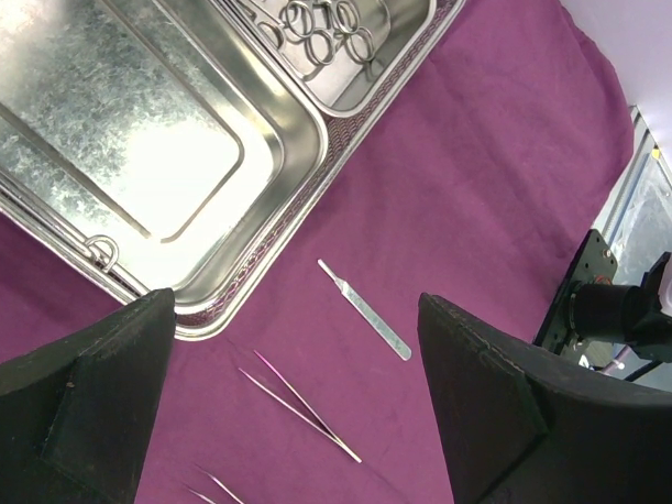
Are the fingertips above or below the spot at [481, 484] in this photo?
above
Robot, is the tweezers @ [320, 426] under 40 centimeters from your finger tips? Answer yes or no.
yes
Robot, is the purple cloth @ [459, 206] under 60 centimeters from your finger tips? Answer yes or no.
yes
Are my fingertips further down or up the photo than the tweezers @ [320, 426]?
up
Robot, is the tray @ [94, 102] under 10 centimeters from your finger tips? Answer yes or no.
no
